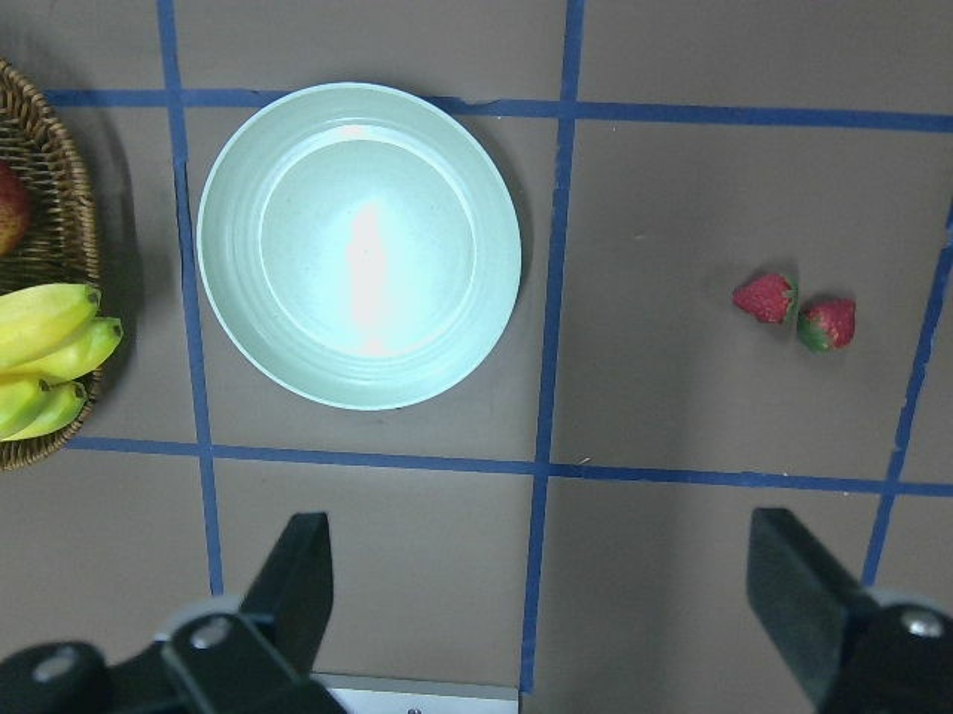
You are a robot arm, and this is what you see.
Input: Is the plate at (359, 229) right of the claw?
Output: No
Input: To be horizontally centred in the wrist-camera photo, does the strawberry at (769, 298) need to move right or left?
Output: Left
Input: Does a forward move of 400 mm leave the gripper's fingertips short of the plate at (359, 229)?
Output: No
